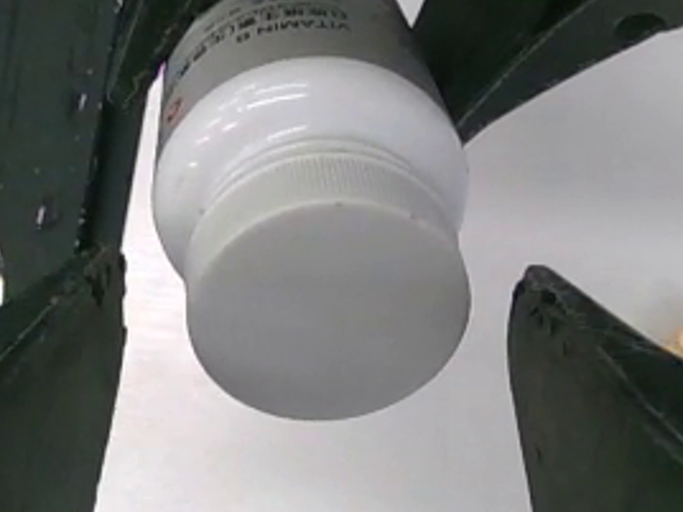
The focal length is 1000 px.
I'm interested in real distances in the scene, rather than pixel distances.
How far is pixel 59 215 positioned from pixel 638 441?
383 millimetres

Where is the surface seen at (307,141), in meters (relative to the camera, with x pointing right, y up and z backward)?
(-0.005, 0.017, -0.142)

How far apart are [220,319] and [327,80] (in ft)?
0.127

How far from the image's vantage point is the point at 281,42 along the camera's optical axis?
0.153 meters

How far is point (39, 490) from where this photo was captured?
0.373 ft

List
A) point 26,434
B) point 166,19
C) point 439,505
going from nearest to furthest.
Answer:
point 26,434 → point 166,19 → point 439,505

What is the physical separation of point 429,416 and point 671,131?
6.44 inches

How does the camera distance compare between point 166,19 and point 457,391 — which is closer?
point 166,19

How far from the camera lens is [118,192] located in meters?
0.443

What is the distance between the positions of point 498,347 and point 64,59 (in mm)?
230

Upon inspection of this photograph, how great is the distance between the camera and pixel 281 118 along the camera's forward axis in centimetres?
14.4

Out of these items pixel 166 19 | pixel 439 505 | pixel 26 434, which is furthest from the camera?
pixel 439 505

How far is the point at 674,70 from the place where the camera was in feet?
1.439

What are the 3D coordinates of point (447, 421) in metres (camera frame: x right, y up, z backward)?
(0.045, -0.069, -0.433)

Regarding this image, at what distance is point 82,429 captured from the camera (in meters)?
0.132

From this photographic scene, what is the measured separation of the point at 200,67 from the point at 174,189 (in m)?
0.022

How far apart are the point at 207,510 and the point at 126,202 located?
5.40 inches

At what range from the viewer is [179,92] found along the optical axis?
158 millimetres

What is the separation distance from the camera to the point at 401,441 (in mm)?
433

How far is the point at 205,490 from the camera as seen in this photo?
43.4 centimetres

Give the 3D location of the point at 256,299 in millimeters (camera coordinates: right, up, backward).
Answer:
(-11, -6, -134)

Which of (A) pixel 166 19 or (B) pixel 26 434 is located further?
(A) pixel 166 19
